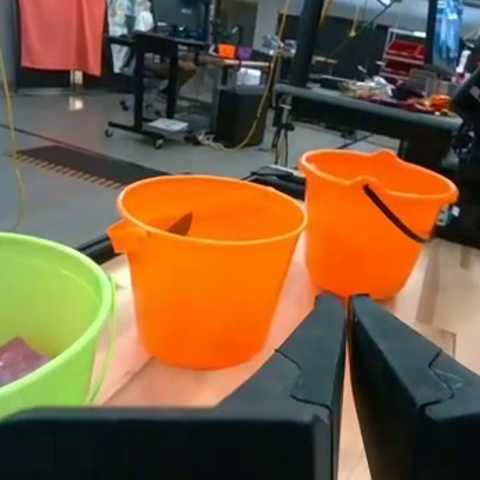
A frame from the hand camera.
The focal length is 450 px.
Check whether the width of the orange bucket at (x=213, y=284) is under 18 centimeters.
Yes
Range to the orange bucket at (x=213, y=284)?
0.302 meters
